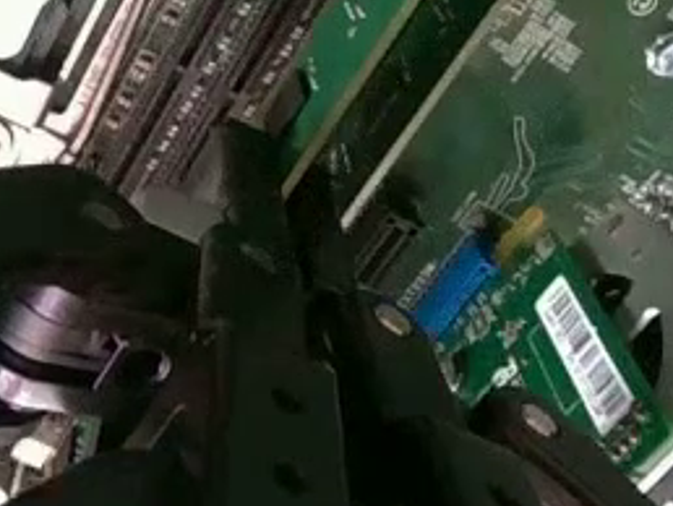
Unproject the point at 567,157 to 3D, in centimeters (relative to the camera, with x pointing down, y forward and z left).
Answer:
(-1.8, 19.8, -4.2)

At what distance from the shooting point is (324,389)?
0.10m

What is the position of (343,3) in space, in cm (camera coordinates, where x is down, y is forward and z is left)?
(-4.0, 16.6, -0.1)

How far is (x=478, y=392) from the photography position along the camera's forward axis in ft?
0.60

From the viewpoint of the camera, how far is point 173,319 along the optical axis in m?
0.12

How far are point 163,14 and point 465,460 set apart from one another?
0.10 metres

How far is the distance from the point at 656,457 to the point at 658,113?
0.246 ft

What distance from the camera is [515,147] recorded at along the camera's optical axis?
19.6cm

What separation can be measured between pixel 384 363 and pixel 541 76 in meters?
0.09

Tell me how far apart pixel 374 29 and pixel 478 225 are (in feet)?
0.20

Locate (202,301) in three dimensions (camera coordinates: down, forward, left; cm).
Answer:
(0.5, 11.6, 1.5)

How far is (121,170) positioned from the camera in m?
0.19

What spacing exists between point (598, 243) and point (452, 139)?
0.110ft

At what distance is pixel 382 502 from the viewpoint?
106 mm

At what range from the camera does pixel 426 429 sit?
0.345 feet

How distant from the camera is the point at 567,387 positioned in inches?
6.40

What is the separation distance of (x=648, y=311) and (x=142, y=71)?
0.09m

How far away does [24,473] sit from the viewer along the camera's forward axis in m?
0.22
